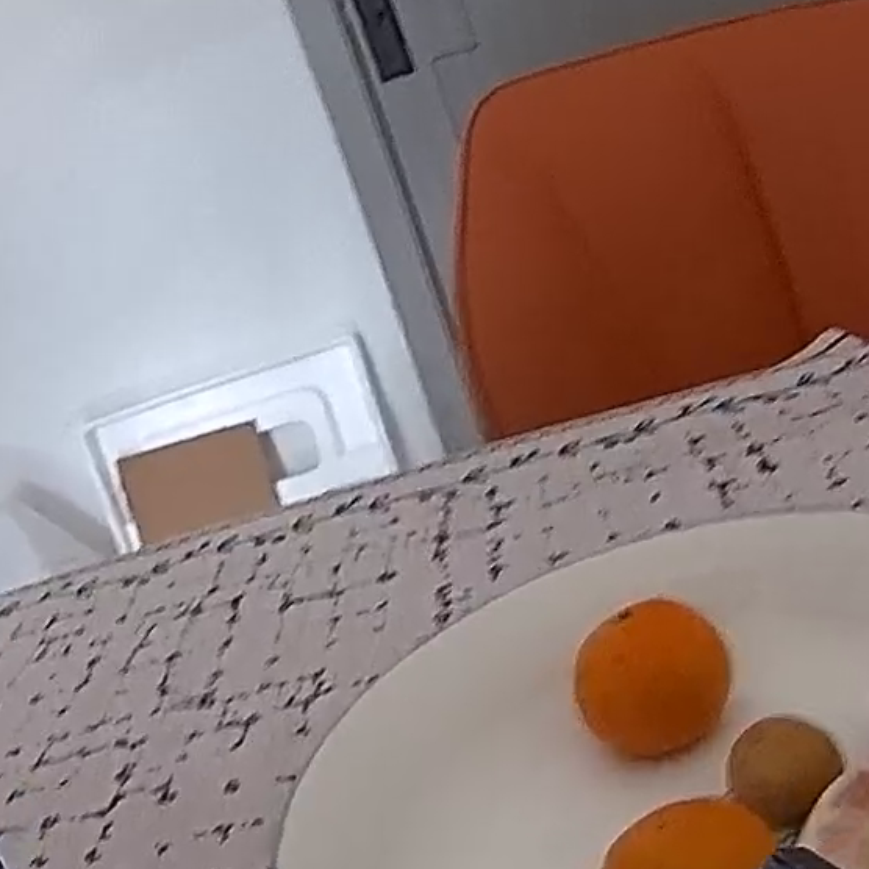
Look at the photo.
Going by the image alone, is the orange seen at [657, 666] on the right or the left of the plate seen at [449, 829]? right
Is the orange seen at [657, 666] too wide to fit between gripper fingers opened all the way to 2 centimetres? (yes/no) Yes
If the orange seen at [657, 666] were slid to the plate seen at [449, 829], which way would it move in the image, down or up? down
